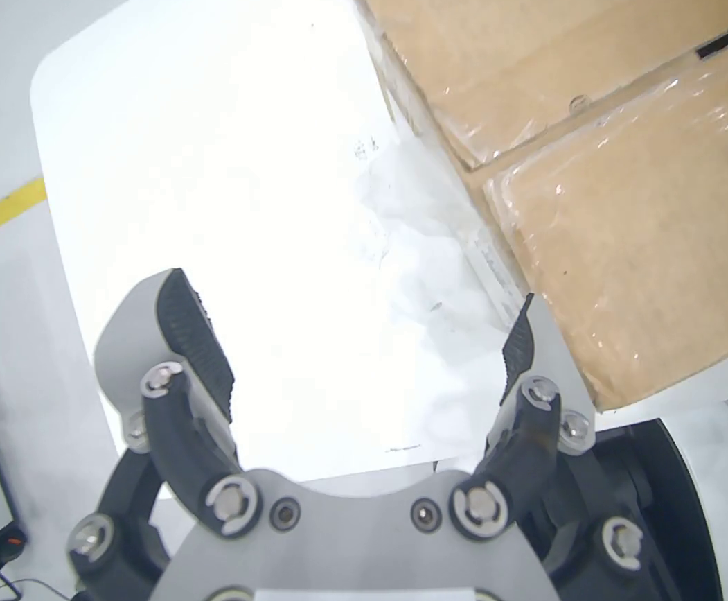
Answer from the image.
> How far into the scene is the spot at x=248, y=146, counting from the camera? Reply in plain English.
As far as I can tell, the spot at x=248, y=146 is 33.3 cm from the camera.
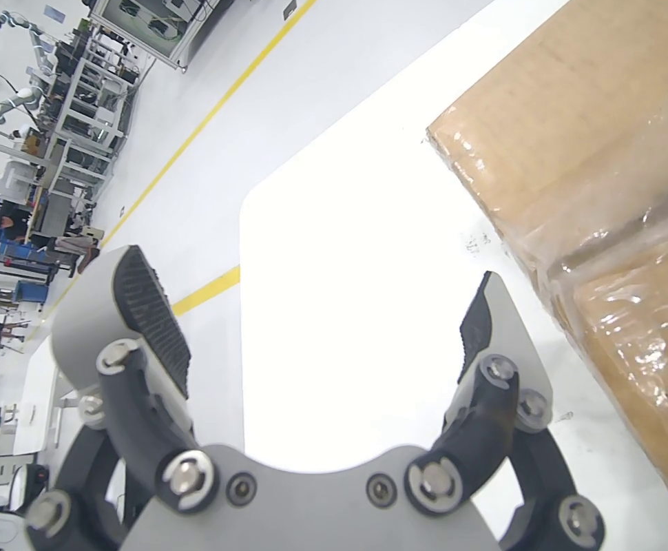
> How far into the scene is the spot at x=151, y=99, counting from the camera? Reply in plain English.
As far as I can tell, the spot at x=151, y=99 is 336.5 cm from the camera.
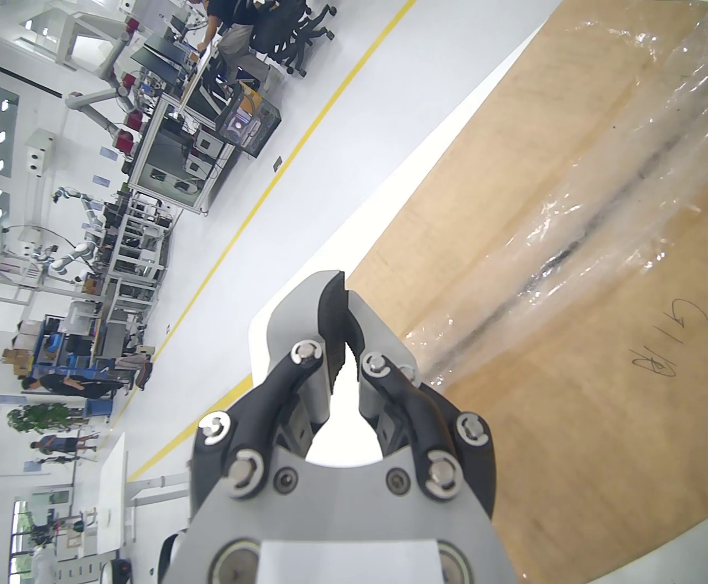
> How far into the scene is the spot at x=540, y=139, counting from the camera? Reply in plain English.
As far as I can tell, the spot at x=540, y=139 is 17.1 cm from the camera.
